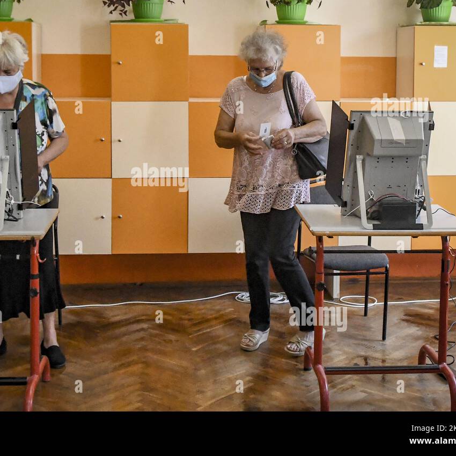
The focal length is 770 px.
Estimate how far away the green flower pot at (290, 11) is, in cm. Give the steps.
Edge pixels: (276, 12), (306, 12)
Physical span: about 19.6 cm
Span in pixels = 306 - 276 = 30 px
Distance from the camera = focal length * physical span / span in pixels = 770 * 19.6 / 30 = 503.1 cm
